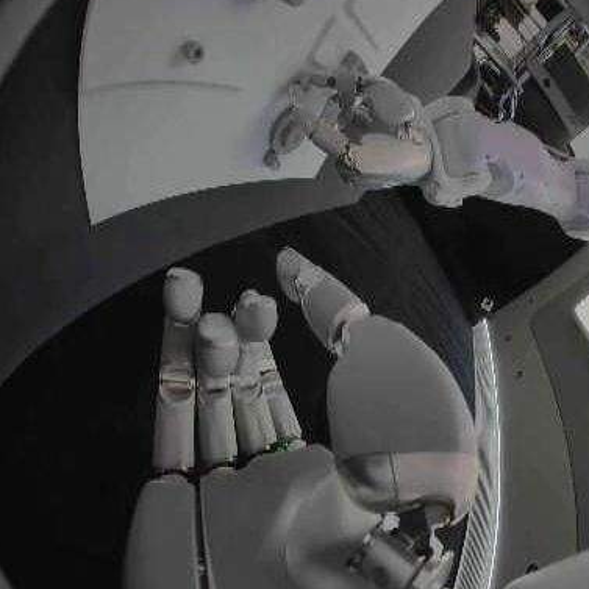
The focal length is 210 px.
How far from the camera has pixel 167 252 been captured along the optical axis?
0.869 ft

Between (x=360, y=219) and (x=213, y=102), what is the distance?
1675 mm

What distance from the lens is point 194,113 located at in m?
0.16

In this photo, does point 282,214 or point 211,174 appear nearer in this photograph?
point 211,174

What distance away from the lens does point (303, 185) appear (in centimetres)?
42.9

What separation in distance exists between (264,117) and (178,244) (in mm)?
175

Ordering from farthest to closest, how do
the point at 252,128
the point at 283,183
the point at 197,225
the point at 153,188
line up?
the point at 283,183
the point at 197,225
the point at 252,128
the point at 153,188

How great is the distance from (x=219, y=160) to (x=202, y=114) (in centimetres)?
5.7

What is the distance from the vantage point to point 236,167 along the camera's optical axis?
249 mm

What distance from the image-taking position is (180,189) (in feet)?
0.68

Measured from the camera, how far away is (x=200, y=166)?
0.677 ft

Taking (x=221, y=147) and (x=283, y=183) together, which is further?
(x=283, y=183)

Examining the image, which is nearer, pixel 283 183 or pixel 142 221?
pixel 142 221

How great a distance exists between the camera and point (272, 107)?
8.37 inches

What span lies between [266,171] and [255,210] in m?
0.09

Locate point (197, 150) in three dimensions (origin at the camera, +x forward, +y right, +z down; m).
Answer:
(0.190, -0.099, -0.120)

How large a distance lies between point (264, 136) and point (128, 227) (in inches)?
7.08

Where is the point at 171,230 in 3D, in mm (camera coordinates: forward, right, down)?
(248, -160, -70)

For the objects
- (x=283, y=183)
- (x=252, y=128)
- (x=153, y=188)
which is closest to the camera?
(x=153, y=188)

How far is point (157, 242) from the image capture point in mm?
239

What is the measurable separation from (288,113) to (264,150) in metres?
0.05

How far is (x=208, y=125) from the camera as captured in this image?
177mm

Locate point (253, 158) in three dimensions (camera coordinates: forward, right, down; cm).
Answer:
(25.8, -5.4, -14.4)
